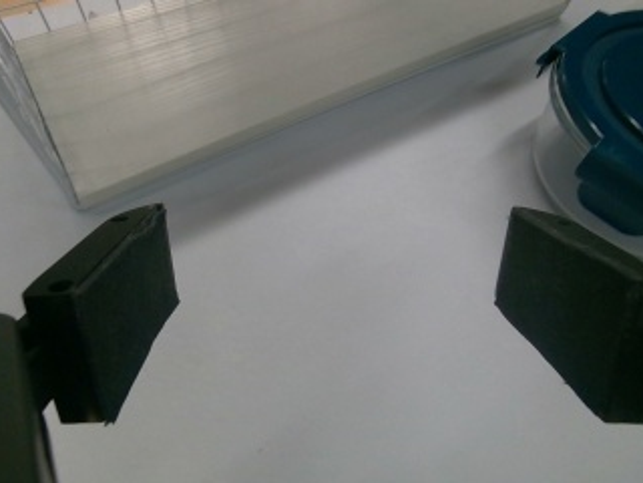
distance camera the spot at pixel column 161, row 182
10.1 inches
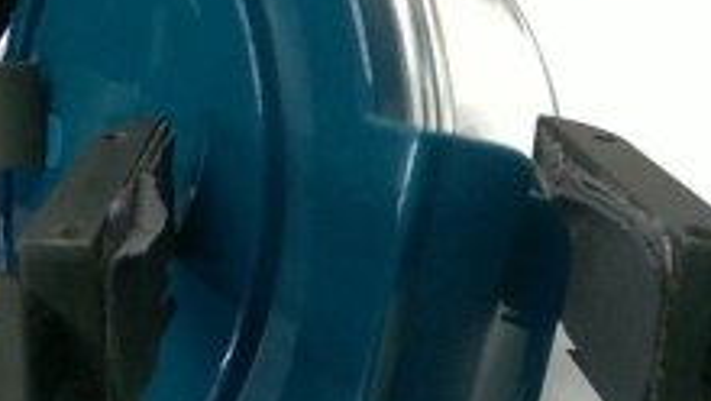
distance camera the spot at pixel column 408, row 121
2.9 inches
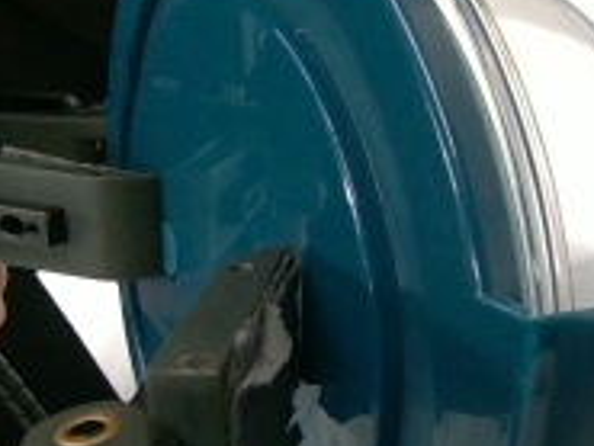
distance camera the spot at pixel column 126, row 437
2.5 inches
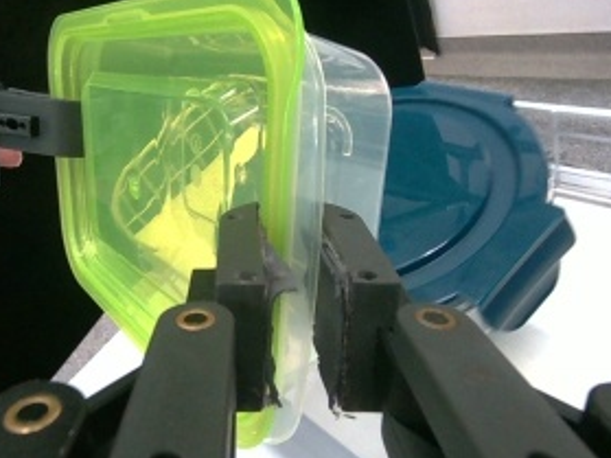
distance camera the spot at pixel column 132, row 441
1.9 inches
